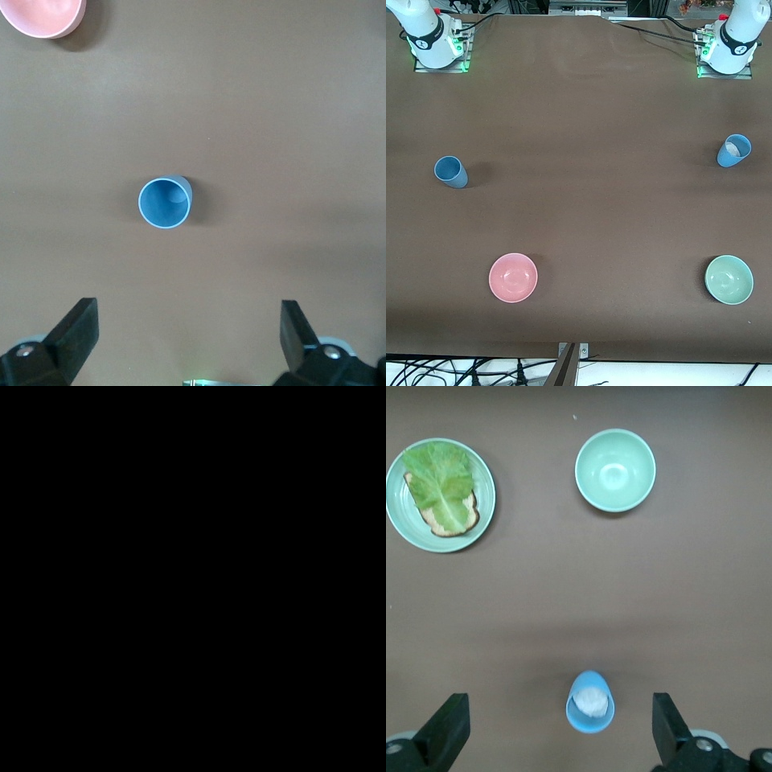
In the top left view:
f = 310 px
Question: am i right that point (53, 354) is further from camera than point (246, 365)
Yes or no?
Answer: no

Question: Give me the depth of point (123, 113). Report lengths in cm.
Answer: 55.8

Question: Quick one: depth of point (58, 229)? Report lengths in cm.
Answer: 62.3

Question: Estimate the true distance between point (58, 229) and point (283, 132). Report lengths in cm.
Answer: 46.4

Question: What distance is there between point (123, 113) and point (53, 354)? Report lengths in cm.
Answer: 49.1

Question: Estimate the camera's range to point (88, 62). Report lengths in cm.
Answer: 54.5

